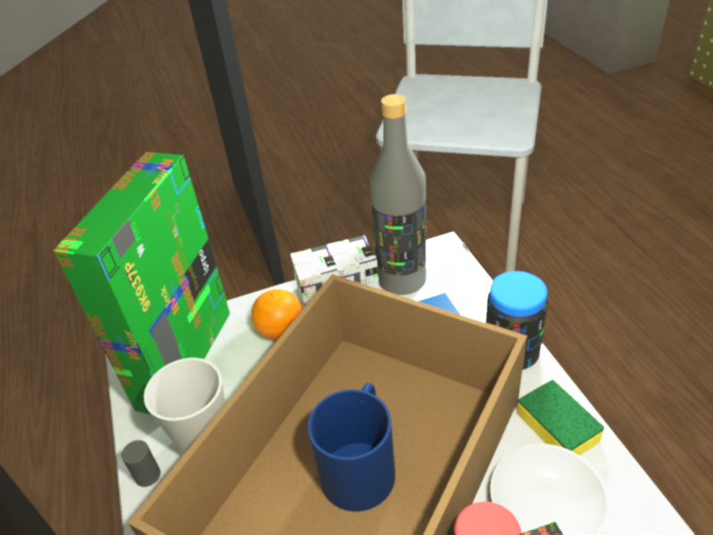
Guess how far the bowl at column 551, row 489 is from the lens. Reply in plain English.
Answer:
The depth is 73.4 centimeters.
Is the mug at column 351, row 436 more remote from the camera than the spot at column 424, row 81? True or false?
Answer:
False.
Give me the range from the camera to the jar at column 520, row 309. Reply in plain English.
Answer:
I'd estimate 78.9 centimeters.
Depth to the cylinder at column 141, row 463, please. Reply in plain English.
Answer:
The camera is 75.3 centimeters from the cylinder at column 141, row 463.
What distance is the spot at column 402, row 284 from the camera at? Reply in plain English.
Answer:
I'd say 97.6 centimeters.
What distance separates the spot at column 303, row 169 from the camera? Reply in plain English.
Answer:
The spot at column 303, row 169 sits about 261.4 centimeters away.
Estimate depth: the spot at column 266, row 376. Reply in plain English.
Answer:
Approximately 76.4 centimeters.
